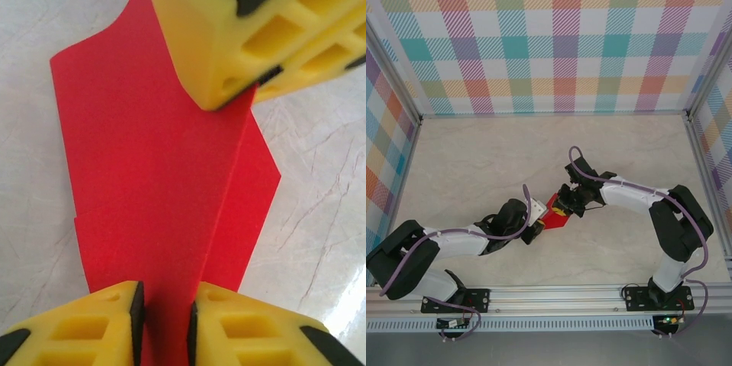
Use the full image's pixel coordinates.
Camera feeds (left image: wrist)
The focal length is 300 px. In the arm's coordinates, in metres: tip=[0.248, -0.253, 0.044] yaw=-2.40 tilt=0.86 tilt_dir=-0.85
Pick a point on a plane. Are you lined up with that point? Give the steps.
Plane: at (151, 168)
Where the gripper would land if lowered vertically: (163, 297)
Offset right in the picture ≈ -0.004 m
Offset up in the picture ≈ 0.051 m
Picture right, in the arm's axes = (cos(yaw), sin(yaw)) = (cos(-2.40), sin(-2.40)) = (-0.737, -0.675)
Picture up, in the arm's axes = (-sin(yaw), cos(yaw)) = (0.675, -0.737)
Move = offset right * picture right + offset up * picture up = -0.004 * (-0.737, -0.675) + 0.051 * (0.675, -0.737) = (0.037, -0.035) m
New position = tip + move = (0.248, -0.253) + (0.037, -0.035) = (0.285, -0.288) m
Distance to move = sqrt(0.037^2 + (-0.035)^2) = 0.051 m
Lined up (within 0.02 m)? 0.051 >= 0.02, so no
